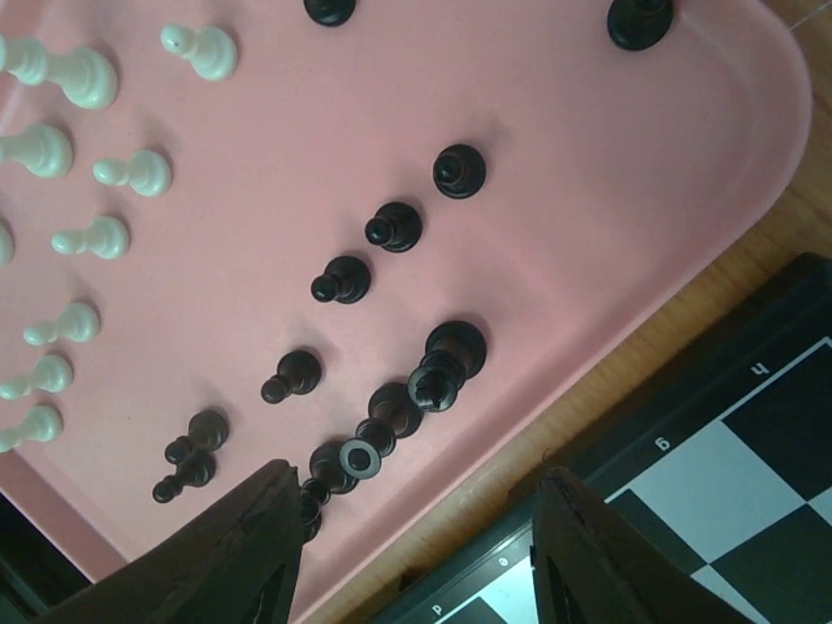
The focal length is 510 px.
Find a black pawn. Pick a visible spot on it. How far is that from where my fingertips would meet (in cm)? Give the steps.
Where the fingertips would meet: at (422, 491), depth ≈ 9.5 cm
Black pawn: at (299, 367), depth ≈ 17.5 cm
Forward = object depth − fingertip depth = 17.5 − 9.5 = 8.0 cm
Right of the fingertips ≈ -4.1 cm
Down from the fingertips ≈ -1.5 cm
Total distance = √(forward² + right² + down²) = √(8.0² + (-4.1)² + (-1.5)²) = 9.1 cm
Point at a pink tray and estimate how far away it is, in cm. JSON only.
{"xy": [633, 163], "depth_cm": 14.0}
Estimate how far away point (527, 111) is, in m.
0.145
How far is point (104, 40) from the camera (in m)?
0.173
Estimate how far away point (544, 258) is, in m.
0.152
